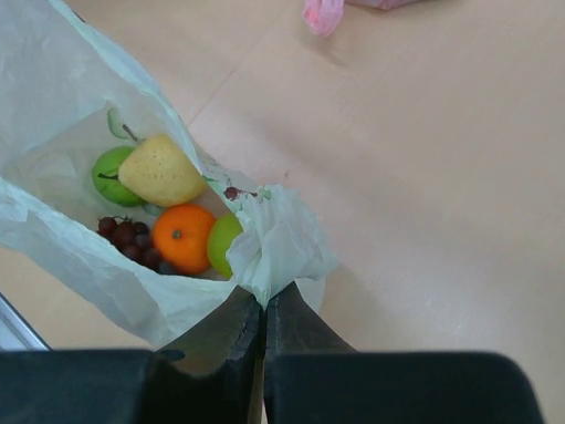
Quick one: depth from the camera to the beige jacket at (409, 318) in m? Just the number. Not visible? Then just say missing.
missing
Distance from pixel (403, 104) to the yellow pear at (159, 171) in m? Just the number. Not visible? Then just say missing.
0.273
